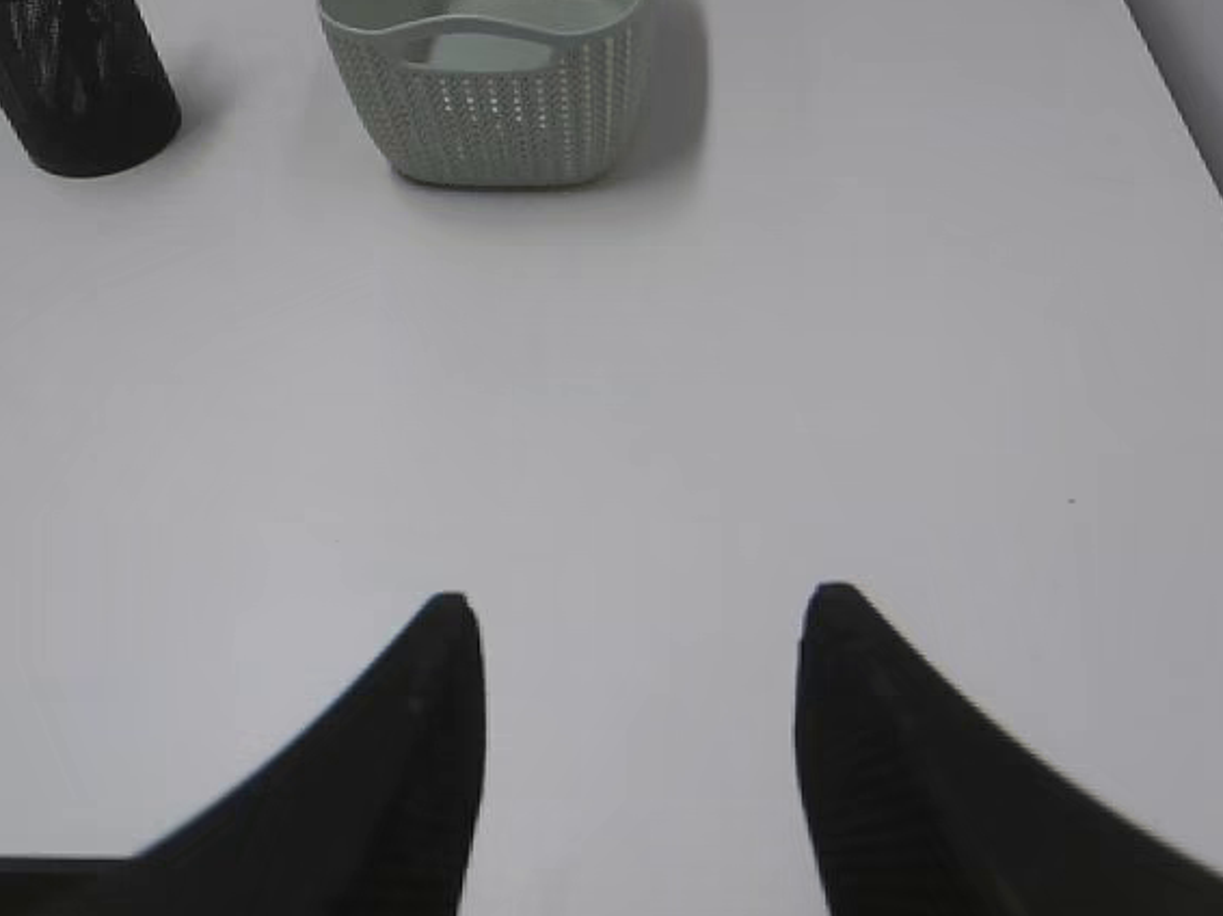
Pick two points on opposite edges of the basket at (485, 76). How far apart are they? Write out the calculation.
Real size ≈ 13.4 cm
Edge pixels: (344, 78), (644, 78)
Size in the image = 644 − 344 = 300 px
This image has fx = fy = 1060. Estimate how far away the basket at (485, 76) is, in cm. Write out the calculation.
Distance = focal length × real size / size in the image = 1060 × 13.4 / 300 = 47.3 cm
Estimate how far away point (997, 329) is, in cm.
44.5
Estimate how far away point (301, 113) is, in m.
0.558
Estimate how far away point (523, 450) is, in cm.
41.1
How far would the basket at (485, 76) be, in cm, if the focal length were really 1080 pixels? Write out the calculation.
Distance = focal length × real size / size in the image = 1080 × 13.4 / 300 = 48.2 cm
